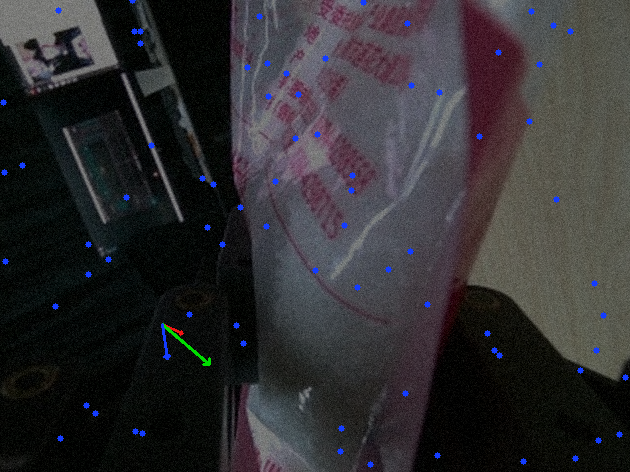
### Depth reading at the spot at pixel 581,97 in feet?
approximately 0.7 feet

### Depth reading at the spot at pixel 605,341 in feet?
approximately 0.9 feet

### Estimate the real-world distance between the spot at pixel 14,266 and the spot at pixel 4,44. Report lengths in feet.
approximately 5.0 feet

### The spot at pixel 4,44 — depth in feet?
approximately 6.2 feet

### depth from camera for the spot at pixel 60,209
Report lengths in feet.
approximately 9.0 feet

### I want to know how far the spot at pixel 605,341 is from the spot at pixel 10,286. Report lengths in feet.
approximately 11.0 feet

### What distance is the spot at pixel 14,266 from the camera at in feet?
approximately 9.0 feet

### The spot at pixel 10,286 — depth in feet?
approximately 9.1 feet

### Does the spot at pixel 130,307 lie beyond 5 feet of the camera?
yes

